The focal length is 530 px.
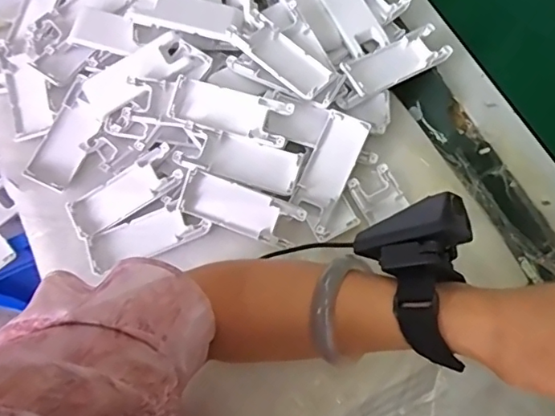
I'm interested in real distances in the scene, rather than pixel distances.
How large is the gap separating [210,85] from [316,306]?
9.44 inches

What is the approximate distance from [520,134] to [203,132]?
29.0 centimetres

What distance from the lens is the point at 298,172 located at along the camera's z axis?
454 millimetres

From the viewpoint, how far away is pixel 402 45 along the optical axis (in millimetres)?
497

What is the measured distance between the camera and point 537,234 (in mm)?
437

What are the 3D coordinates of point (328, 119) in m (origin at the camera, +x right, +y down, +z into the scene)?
(0.045, -0.078, 0.462)

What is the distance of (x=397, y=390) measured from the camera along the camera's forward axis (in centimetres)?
40.4

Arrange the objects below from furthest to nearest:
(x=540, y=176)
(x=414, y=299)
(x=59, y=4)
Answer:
(x=59, y=4)
(x=540, y=176)
(x=414, y=299)

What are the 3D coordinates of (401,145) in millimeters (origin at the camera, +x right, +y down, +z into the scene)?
(114, -57, 473)

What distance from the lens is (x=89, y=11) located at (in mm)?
497

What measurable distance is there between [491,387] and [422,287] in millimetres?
146

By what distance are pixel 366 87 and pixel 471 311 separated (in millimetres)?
247

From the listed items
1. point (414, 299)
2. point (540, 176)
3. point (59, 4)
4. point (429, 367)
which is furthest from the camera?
point (59, 4)

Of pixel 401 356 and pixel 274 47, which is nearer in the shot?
pixel 401 356

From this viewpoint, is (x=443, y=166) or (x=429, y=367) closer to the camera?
(x=429, y=367)

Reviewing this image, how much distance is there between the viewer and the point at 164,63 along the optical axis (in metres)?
0.483

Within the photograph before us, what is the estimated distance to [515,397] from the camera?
385 mm

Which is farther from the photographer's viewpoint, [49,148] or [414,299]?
[49,148]

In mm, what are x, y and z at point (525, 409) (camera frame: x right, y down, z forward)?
(187, 151, 384)

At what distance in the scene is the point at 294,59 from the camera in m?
0.483

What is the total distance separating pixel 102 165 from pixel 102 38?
120 mm

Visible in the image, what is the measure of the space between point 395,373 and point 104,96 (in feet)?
1.150

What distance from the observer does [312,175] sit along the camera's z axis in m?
0.455
